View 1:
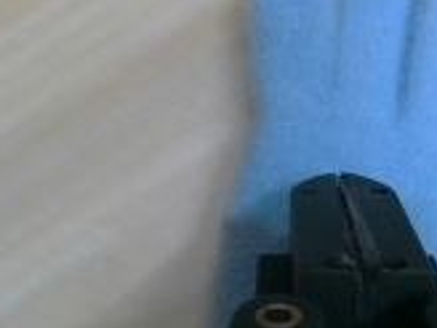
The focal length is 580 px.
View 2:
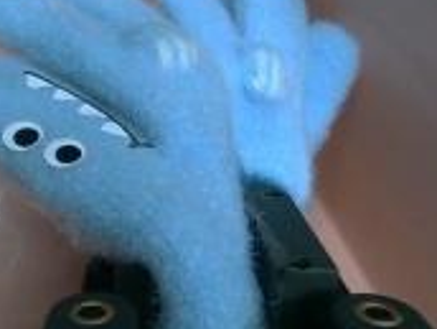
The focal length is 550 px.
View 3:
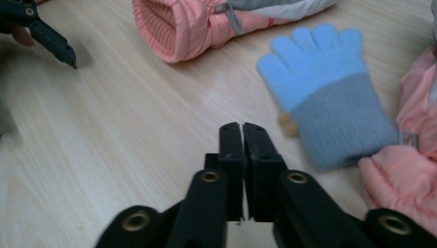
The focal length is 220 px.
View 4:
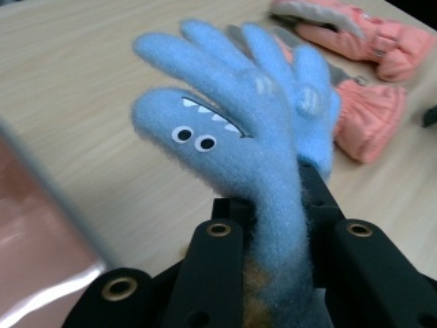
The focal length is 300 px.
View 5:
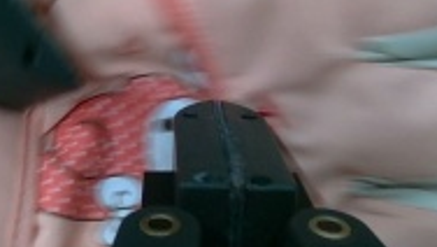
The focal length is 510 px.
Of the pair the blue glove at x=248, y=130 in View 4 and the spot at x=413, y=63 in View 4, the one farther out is the spot at x=413, y=63 in View 4.
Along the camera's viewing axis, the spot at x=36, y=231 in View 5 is 136 millimeters out.
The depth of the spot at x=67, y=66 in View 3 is 213 millimeters.
